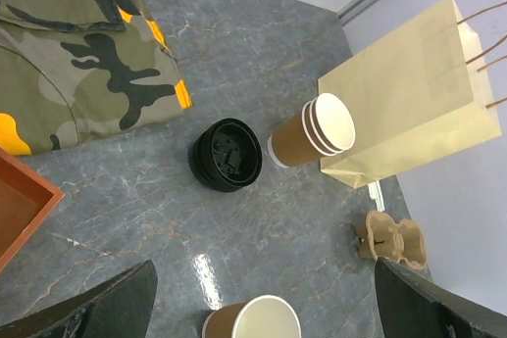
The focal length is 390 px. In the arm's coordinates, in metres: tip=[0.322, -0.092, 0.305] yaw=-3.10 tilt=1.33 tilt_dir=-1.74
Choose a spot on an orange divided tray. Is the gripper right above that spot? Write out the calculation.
Orange divided tray: pixel (0, 199)
Going straight down, the gripper lands at: (64, 328)
Error right in the picture ≈ -0.077 m
Error up in the picture ≈ 0.109 m
Picture right, in the arm's axes = (cos(yaw), sin(yaw)) = (cos(-3.10), sin(-3.10)) = (-0.999, -0.042)
Picture up, in the arm's axes = (-sin(yaw), cos(yaw)) = (0.042, -0.999)
Move = error right * picture right + error up * picture up = -0.077 * (-0.999, -0.042) + 0.109 * (0.042, -0.999) = (0.082, -0.106) m
Target = tip + move = (0.322, -0.092) + (0.082, -0.106) = (0.404, -0.198) m
Length of the move = sqrt(0.082^2 + (-0.106)^2) = 0.134 m
Lined up (within 0.02 m)? 0.134 >= 0.02, so no
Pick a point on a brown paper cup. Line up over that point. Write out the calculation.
Brown paper cup: pixel (255, 336)
Going straight down, the gripper lands at: (64, 328)
Error right in the picture ≈ 0.189 m
Error up in the picture ≈ -0.001 m
Picture right, in the arm's axes = (cos(yaw), sin(yaw)) = (cos(-3.10), sin(-3.10)) = (-0.999, -0.042)
Picture up, in the arm's axes = (-sin(yaw), cos(yaw)) = (0.042, -0.999)
Move = error right * picture right + error up * picture up = 0.189 * (-0.999, -0.042) + (-0.001) * (0.042, -0.999) = (-0.189, -0.007) m
Target = tip + move = (0.322, -0.092) + (-0.189, -0.007) = (0.133, -0.099) m
Length of the move = sqrt((-0.189)^2 + (-0.007)^2) = 0.189 m
Lined up to begin with (within 0.02 m)? 0.189 >= 0.02, so no
